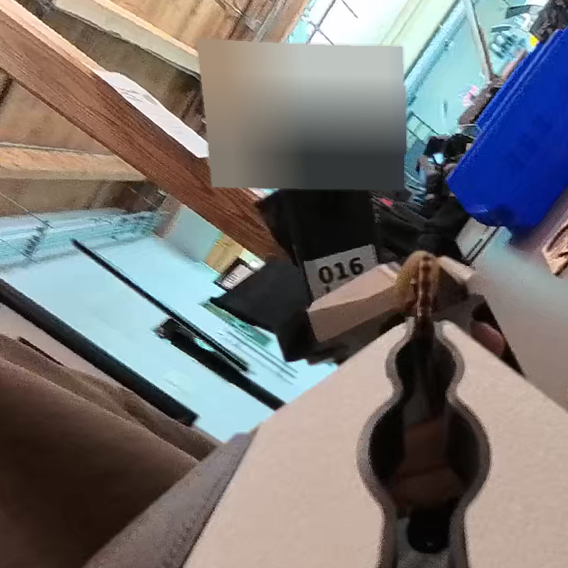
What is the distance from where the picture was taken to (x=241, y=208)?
2094 millimetres

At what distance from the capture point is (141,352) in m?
4.873

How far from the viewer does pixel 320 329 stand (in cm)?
20.8

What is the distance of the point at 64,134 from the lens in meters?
5.635

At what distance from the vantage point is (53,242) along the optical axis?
17.666 feet

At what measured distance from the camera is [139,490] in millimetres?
297

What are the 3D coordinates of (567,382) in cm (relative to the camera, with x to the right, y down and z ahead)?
(15.7, 5.4, 29.0)

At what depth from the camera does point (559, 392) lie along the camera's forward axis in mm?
291

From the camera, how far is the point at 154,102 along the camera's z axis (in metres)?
2.351

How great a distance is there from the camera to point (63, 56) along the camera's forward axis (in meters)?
2.190
